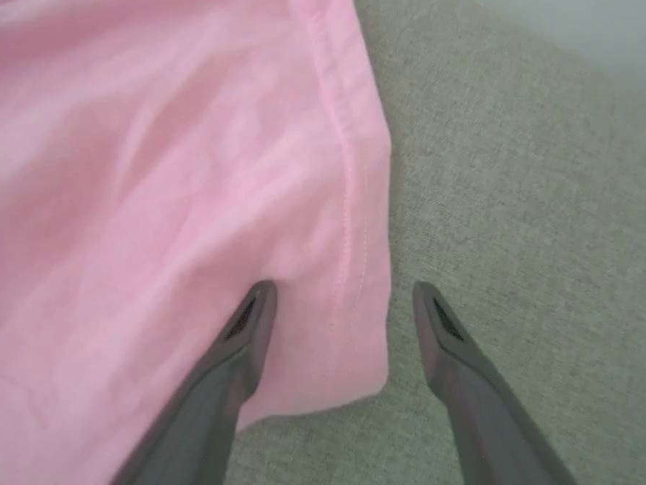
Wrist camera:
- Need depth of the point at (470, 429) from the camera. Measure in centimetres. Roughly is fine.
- Around 7 cm
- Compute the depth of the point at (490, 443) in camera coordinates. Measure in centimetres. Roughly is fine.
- Around 6 cm
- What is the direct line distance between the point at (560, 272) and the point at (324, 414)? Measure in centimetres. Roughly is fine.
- Around 11 cm
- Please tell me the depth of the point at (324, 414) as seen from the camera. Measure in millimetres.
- Around 117 mm
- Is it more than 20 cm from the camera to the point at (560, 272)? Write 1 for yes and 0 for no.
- 0
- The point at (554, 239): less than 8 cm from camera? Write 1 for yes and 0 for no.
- 0
